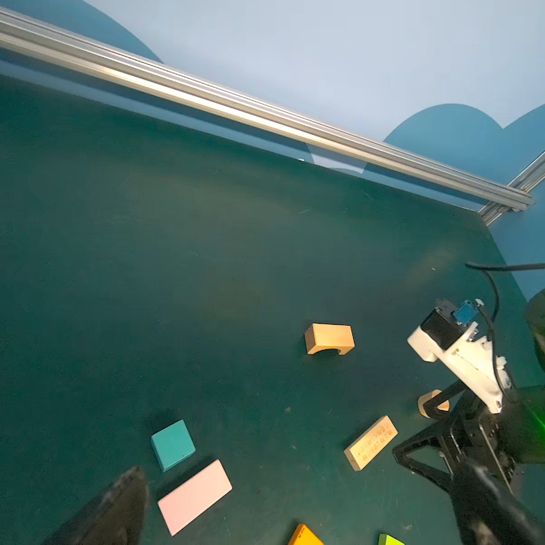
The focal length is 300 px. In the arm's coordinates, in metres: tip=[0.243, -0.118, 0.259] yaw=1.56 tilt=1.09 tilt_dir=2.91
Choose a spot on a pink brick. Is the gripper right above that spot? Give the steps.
Pink brick: at (196, 494)
Where the gripper would land: (191, 505)
Gap right in the picture ~ 0.003 m
Gap up in the picture ~ 0.007 m
Picture right, in the arm's axes = (cos(yaw), sin(yaw)) = (cos(1.56), sin(1.56)) = (0.011, 1.000)
Picture up, in the arm's axes = (-sin(yaw), cos(yaw)) = (-1.000, 0.011)
Move = gap right * picture right + gap up * picture up = 0.003 * (0.011, 1.000) + 0.007 * (-1.000, 0.011) = (-0.007, 0.003) m
New position = tip + move = (0.243, -0.118) + (-0.007, 0.003) = (0.236, -0.115) m
Length of the move = sqrt((-0.007)**2 + 0.003**2) = 0.008 m
Lined up (within 0.02 m)? 0.008 < 0.02, so yes
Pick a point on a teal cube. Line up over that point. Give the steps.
Teal cube: at (172, 441)
Where the gripper would land: (191, 505)
Gap right in the picture ~ -0.026 m
Gap up in the picture ~ 0.046 m
Picture right, in the arm's axes = (cos(yaw), sin(yaw)) = (cos(1.56), sin(1.56)) = (0.011, 1.000)
Picture up, in the arm's axes = (-sin(yaw), cos(yaw)) = (-1.000, 0.011)
Move = gap right * picture right + gap up * picture up = -0.026 * (0.011, 1.000) + 0.046 * (-1.000, 0.011) = (-0.046, -0.025) m
New position = tip + move = (0.243, -0.118) + (-0.046, -0.025) = (0.197, -0.143) m
Length of the move = sqrt((-0.046)**2 + (-0.025)**2) = 0.052 m
Lined up to begin with (within 0.02 m)? 0.052 >= 0.02, so no
